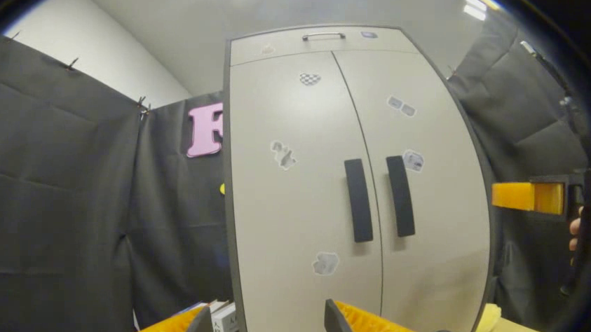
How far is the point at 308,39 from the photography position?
1.793 feet

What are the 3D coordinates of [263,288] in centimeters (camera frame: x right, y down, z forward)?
(-5.2, 25.0, 34.4)

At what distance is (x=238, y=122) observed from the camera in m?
0.465

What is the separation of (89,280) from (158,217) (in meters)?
0.498

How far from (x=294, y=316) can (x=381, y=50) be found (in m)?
0.729

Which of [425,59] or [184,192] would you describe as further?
[184,192]

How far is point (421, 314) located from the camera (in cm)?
28.5

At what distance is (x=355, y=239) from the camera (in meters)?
0.324

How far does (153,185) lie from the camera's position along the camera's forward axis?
3.121ft

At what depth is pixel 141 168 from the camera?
99.3cm

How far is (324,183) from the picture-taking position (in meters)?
0.395

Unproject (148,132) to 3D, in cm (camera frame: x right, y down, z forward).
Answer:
(-83.3, -25.4, 109.4)

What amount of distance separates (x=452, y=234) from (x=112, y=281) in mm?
1220

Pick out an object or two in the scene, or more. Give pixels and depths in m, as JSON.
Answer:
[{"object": "double-door shoe cabinet", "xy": [301, 222], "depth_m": 0.378}]

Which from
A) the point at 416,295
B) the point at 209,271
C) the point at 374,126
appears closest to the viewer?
the point at 416,295

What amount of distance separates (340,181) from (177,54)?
9.709 ft

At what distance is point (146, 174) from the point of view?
0.978 metres

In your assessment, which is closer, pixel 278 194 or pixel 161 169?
pixel 278 194
